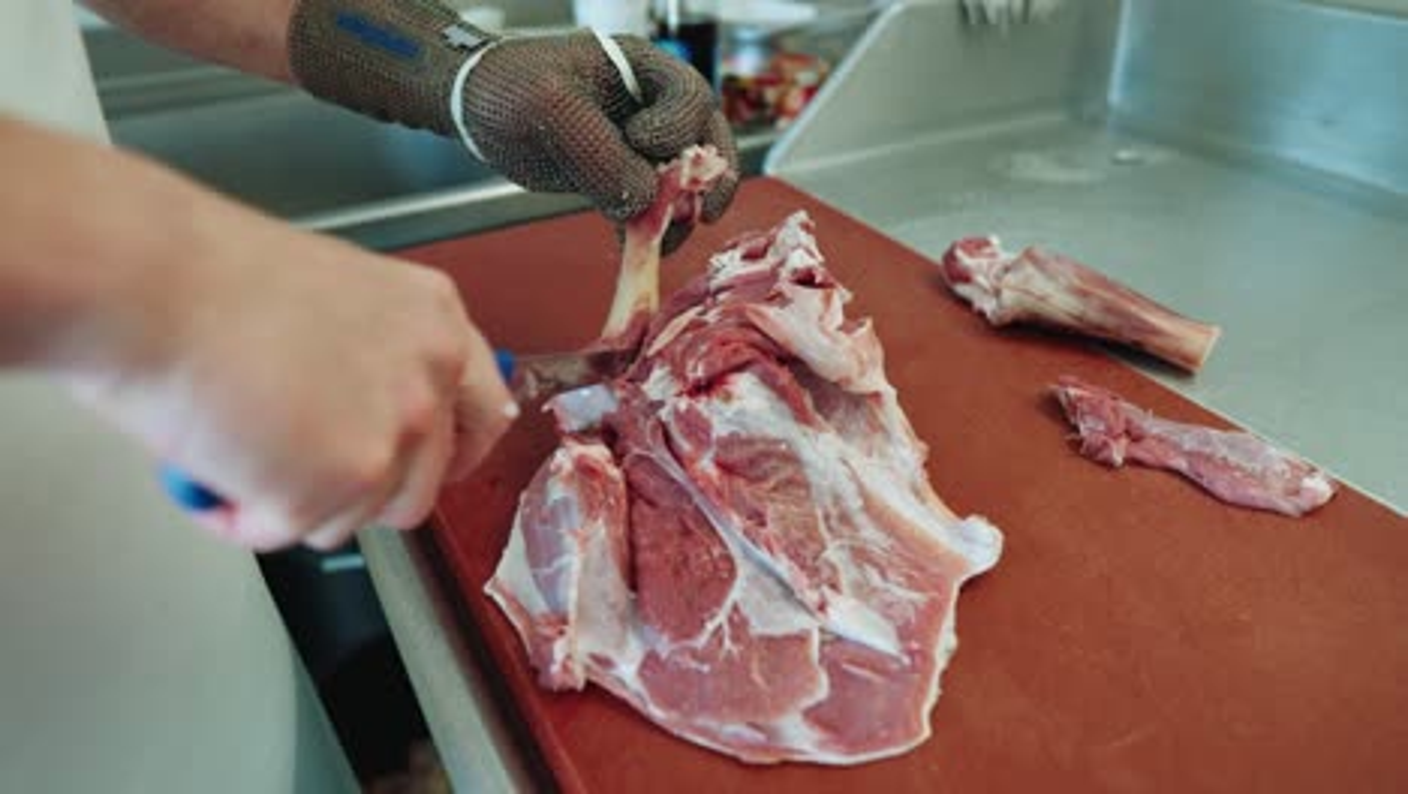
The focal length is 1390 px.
Question: What would a ruler say the blue knife handle @ x=215, y=500 is, lengthwise?
(a) 74 millimetres (b) 124 millimetres
Answer: b

Question: I'd like to know the width of the meat offcut @ x=747, y=527.
(a) 174 millimetres (b) 594 millimetres (c) 394 millimetres (d) 262 millimetres
Answer: d

Question: I'd like the distance from the camera to the blue knife handle @ x=215, y=500.
(a) 473 millimetres (b) 819 millimetres (c) 158 millimetres (d) 273 millimetres
Answer: a

Question: dist the meat offcut @ x=747, y=527 to the blue knife handle @ x=215, y=500?
(a) 1120 millimetres (b) 316 millimetres (c) 168 millimetres (d) 595 millimetres
Answer: b

